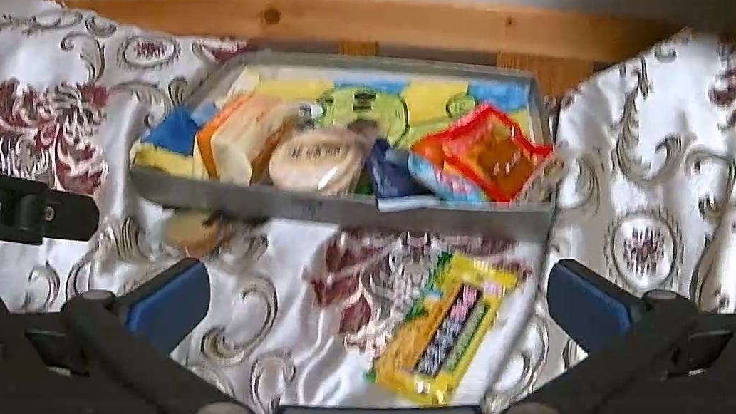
Would the red packet at (x=488, y=154) be in the half of this photo touching the neighbouring image if the neighbour went on the right?
Yes
Imagine looking back at the camera from the far side of the scene. Would the yellow candy packet at (x=445, y=329) be on your right or left compared to the round cake at (x=313, y=162)?
Left
Would shoving the round biscuit at (x=192, y=233) leftward bring it closer to the middle of the picture?
No
If the yellow candy packet at (x=445, y=329) is pushed straight away from the round cake at (x=313, y=162), which way does the yellow candy packet at (x=445, y=329) slide in the image, left or right?
Right
